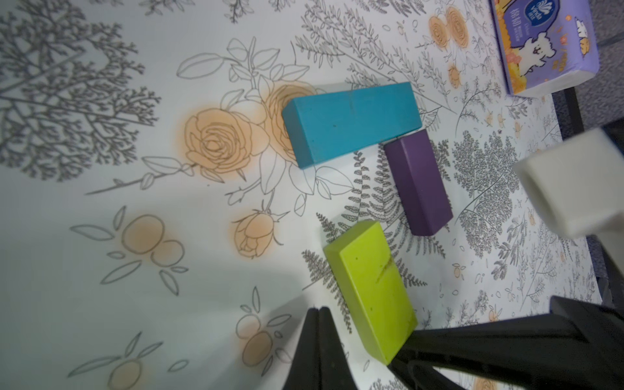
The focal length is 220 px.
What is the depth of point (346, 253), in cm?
10.2
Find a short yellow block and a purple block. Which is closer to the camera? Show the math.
Short yellow block: pixel (358, 253), depth ≈ 10.5 cm
Purple block: pixel (410, 156), depth ≈ 13.3 cm
Comparison: 10.5 < 13.3
Closer: short yellow block
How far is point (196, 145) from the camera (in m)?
0.09
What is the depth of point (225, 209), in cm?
9.1
